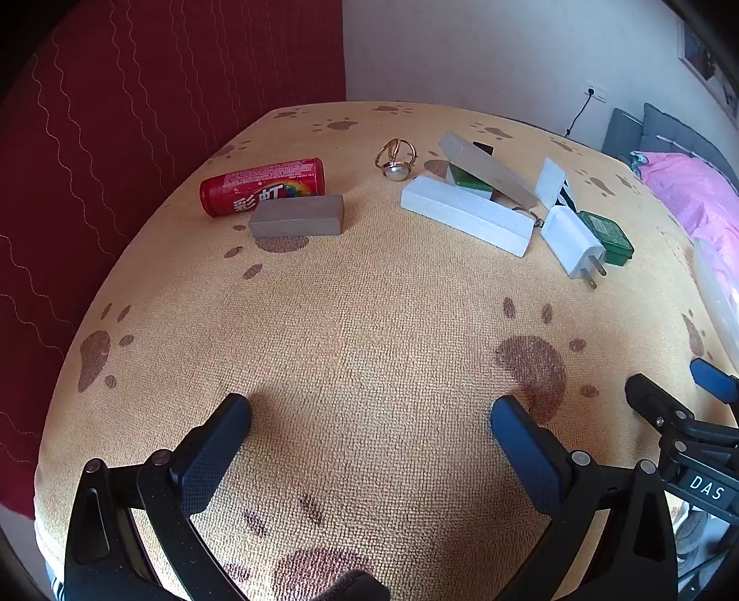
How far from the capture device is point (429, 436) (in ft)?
0.337

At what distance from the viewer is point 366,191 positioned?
0.203 m

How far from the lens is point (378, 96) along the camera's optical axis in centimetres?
118.7

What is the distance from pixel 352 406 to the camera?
110 millimetres

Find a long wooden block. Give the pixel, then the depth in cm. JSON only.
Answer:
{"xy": [487, 168], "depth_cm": 16.6}

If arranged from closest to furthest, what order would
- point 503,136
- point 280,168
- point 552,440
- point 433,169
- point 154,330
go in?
point 552,440 < point 154,330 < point 280,168 < point 433,169 < point 503,136

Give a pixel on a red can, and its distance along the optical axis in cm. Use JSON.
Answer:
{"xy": [262, 186], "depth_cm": 16.8}

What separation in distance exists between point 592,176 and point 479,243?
0.995 feet

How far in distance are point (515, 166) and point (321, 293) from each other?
10.12 inches

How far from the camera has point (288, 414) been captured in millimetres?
108

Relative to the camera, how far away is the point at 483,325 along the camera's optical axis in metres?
0.133

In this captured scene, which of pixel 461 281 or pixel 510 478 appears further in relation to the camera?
pixel 461 281

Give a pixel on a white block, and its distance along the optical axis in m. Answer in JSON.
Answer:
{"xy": [467, 214], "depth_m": 0.164}

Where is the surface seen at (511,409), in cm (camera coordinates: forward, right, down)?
(9.1, 5.2, 3.5)

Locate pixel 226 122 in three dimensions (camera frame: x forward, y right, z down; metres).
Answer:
(0.307, -0.211, -0.281)

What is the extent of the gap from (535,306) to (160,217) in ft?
1.001

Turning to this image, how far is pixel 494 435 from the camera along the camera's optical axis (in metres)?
0.101

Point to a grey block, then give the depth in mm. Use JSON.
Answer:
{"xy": [297, 216], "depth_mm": 163}

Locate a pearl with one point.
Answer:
(396,159)

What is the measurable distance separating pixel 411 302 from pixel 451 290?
24mm

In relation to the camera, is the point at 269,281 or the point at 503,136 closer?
the point at 269,281

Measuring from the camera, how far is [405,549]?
0.250ft
